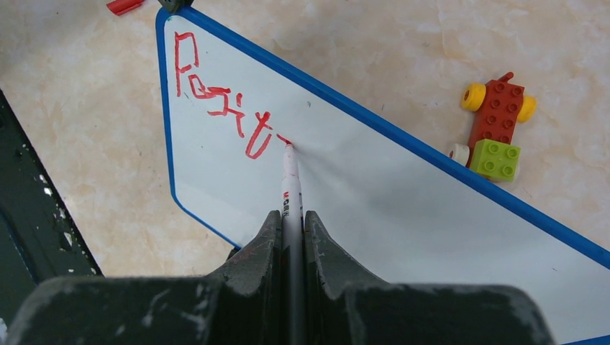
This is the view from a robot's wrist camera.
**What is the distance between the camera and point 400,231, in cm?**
That's 18.4cm.

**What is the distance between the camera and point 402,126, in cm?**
That's 33.1cm.

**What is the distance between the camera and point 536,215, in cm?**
That's 14.1cm.

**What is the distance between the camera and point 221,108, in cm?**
That's 19.2cm.

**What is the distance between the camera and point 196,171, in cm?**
That's 25.5cm.

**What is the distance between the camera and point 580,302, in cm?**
That's 15.7cm.

